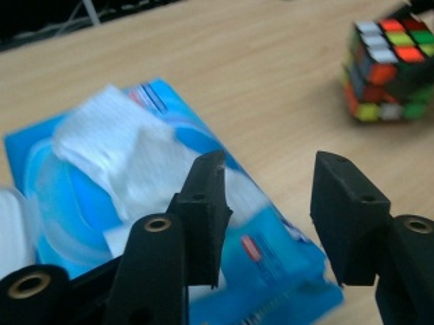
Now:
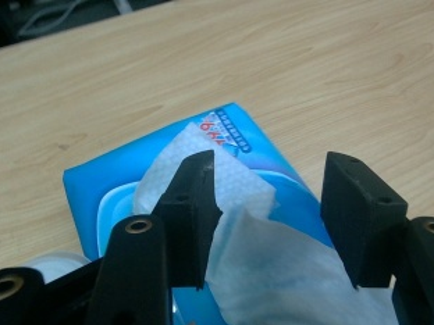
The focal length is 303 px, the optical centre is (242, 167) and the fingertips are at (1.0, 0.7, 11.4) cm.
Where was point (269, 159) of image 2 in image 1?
[182, 115]
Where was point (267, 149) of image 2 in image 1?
[182, 109]
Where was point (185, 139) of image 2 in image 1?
[106, 98]
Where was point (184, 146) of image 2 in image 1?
[104, 103]
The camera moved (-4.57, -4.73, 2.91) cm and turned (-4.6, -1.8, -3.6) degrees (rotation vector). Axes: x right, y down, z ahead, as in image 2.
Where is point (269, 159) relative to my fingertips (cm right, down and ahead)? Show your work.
Same point in image 1: (182, 115)
Lens distortion: small
Corrected for the turn = (182, 115) rotated by (4.6, 1.8, 3.6) degrees = (195, 86)
Disparity in x = 195 - 269 = -74 px
Pixels from centre = 195 - 242 = -47 px
Depth = (focal length · move right - pixels from centre · move ahead) / disparity = (303 · (-4.57) - (-47) · 2.91) / (-74) = (-1384.71 - (-136.77)) / (-74) = -1247.94 / (-74) = 16.9 cm
Right of the camera = (x - centre x) · depth / focal length = (269 - 242) · 16.9 / 303 = 1.5 cm
Down from the camera = (y - centre y) · depth / focal length = (159 - 167) · 16.9 / 303 = -0.4 cm
Offset = (right, down, depth) - fingertips = (1.5, -0.4, 16.9) - (1.0, 0.7, 11.4) = (0.5, -1.1, 5.5) cm
Would the fingertips close on that exact spot? no
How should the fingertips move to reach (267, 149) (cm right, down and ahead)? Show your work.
Same point in image 1: (182, 109)
Lens distortion: small
Corrected for the turn = (182, 109) rotated by (4.6, 1.8, 3.6) degrees = (195, 80)
Disparity in x = 195 - 267 = -72 px
Pixels from centre = 195 - 242 = -47 px
Depth = (focal length · move right - pixels from centre · move ahead) / disparity = (303 · (-4.57) - (-47) · 2.91) / (-72) = (-1384.71 - (-136.77)) / (-72) = -1247.94 / (-72) = 17.3 cm
Right of the camera = (x - centre x) · depth / focal length = (267 - 242) · 17.3 / 303 = 1.4 cm
Down from the camera = (y - centre y) · depth / focal length = (149 - 167) · 17.3 / 303 = -1.0 cm
Offset = (right, down, depth) - fingertips = (1.4, -1.0, 17.3) - (1.0, 0.7, 11.4) = (0.4, -1.7, 5.9) cm
Would the fingertips close on that exact spot? no
